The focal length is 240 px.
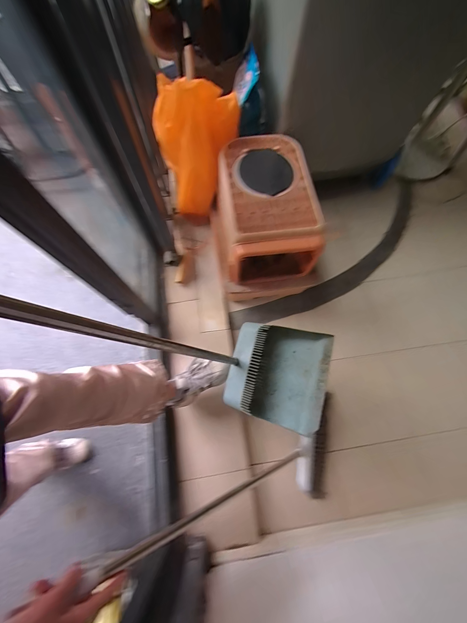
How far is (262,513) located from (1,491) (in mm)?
683

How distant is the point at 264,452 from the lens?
2.545 ft

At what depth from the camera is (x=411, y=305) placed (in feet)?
3.19

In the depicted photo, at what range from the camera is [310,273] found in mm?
852

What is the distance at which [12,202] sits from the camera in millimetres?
319

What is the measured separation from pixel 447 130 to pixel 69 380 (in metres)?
1.70

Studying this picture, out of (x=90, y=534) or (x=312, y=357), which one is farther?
(x=90, y=534)

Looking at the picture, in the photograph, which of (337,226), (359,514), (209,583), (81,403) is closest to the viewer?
(81,403)

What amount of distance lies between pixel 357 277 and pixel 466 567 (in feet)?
2.78

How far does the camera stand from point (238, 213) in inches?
27.74

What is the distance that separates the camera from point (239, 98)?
0.74m

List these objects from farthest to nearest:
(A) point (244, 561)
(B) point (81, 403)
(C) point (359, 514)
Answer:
(C) point (359, 514)
(A) point (244, 561)
(B) point (81, 403)

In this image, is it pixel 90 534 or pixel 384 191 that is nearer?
pixel 90 534

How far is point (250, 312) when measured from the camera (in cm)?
95.4

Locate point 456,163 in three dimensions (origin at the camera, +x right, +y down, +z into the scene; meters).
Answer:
(1.057, -0.699, 1.157)

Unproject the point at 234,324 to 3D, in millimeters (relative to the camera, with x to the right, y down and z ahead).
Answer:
(3, 50, 929)

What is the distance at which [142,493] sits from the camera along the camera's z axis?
815 mm

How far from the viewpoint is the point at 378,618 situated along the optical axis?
1.594ft

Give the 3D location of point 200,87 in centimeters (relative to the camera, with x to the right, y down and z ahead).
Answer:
(-8.9, -60.6, 66.3)

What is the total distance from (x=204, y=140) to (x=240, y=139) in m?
0.15

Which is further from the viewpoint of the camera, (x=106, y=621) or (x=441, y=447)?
(x=441, y=447)

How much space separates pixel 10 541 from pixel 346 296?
1405 mm

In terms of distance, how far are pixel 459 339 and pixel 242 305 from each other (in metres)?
0.85
